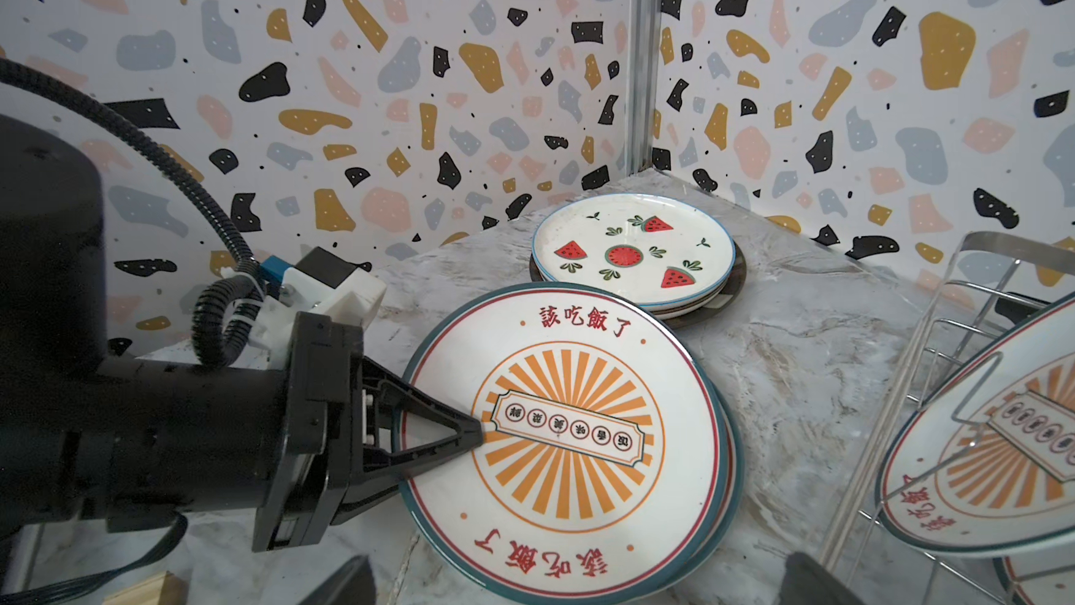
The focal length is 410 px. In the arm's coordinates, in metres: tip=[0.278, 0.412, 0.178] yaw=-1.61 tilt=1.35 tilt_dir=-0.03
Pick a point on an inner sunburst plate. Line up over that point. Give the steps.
Inner sunburst plate: pixel (574, 510)
Going straight down, the gripper lands: below the picture
Offset right in the picture ≈ -0.006 m
Offset up in the picture ≈ 0.088 m
Picture right, in the arm's axes = (cos(yaw), sin(yaw)) = (cos(-1.61), sin(-1.61)) = (-0.039, -0.999)
Picture up, in the arm's axes = (-sin(yaw), cos(yaw)) = (0.999, -0.039)
Move = offset right × picture right + offset up × picture up = -0.006 × (-0.039, -0.999) + 0.088 × (0.999, -0.039) = (0.088, 0.003) m
Target = tip + move = (0.278, 0.412) + (0.088, 0.003) = (0.366, 0.415) m
Length of the move = √(0.088² + 0.003²) = 0.088 m
Already lined up (within 0.02 m)? 0.088 ≥ 0.02, so no
